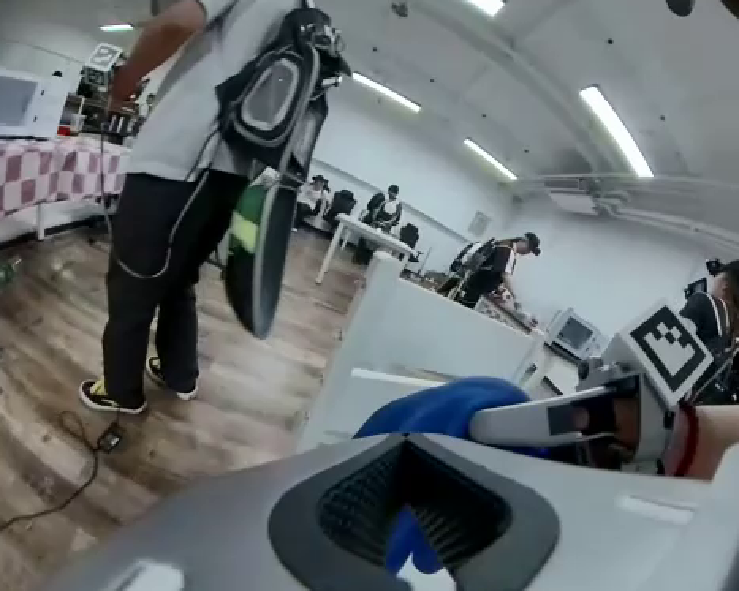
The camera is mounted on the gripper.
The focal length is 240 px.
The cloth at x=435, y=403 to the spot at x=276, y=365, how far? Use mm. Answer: 1230 millimetres
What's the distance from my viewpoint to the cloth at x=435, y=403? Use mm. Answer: 159 millimetres
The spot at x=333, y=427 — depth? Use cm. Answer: 29.5 centimetres
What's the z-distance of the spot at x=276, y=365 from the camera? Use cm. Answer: 122.0 centimetres
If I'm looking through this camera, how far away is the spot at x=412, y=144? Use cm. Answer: 458.0 centimetres
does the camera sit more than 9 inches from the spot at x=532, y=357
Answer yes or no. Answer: Yes
